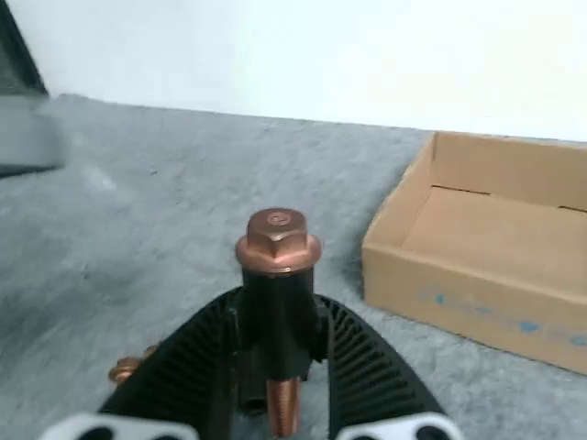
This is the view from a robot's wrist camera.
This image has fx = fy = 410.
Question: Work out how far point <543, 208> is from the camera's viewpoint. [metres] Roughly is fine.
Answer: That's 0.32 m.

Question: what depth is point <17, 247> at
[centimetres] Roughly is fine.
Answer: It's 35 cm away.

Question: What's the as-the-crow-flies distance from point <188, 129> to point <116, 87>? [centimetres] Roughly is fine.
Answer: They're about 18 cm apart.

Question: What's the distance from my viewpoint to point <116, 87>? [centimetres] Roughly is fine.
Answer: Estimated at 61 cm.

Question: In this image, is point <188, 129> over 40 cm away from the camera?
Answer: Yes

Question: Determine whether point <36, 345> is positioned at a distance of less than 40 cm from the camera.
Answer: Yes

